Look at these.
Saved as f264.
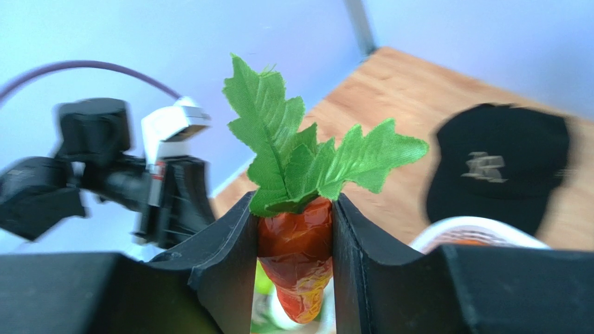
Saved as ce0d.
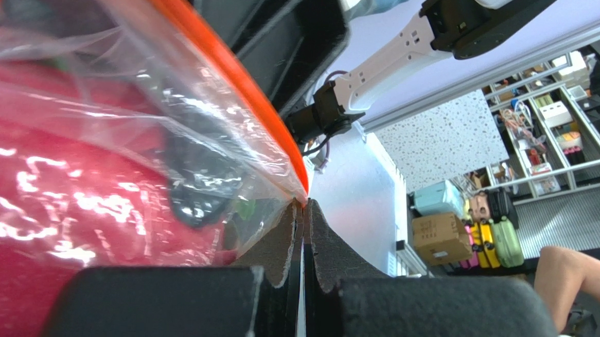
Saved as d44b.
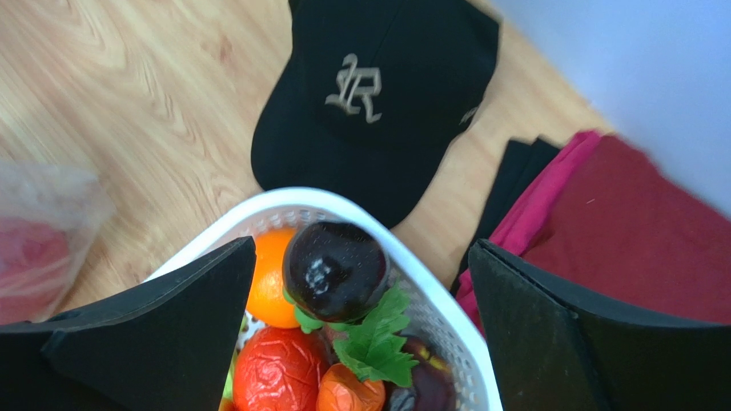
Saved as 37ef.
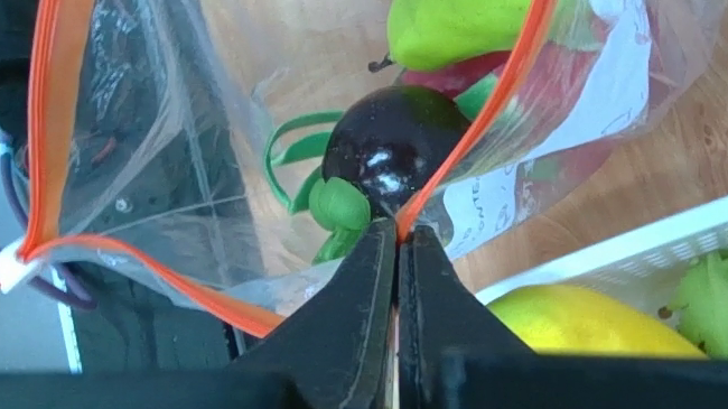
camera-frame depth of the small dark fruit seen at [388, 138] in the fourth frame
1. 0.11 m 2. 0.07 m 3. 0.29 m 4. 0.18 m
3. 0.29 m
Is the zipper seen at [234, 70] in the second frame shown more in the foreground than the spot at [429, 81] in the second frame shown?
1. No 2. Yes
2. Yes
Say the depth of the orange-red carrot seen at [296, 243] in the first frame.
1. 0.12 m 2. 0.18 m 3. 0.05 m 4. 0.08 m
1. 0.12 m
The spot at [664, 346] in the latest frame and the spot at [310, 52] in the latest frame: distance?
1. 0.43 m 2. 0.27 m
2. 0.27 m
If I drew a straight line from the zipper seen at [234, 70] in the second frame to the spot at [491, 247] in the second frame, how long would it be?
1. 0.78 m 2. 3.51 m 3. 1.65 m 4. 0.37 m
2. 3.51 m
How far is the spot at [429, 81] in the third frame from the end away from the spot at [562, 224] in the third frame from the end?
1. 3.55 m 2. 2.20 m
1. 3.55 m
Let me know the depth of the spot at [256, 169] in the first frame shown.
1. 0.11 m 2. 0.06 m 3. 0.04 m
1. 0.11 m
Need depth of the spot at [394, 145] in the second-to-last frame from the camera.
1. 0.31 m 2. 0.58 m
1. 0.31 m
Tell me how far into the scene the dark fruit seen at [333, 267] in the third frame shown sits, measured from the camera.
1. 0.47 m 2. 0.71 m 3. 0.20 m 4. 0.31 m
3. 0.20 m
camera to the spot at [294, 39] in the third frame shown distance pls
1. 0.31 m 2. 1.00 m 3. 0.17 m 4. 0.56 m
1. 0.31 m
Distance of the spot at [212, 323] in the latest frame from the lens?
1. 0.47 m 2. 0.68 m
1. 0.47 m
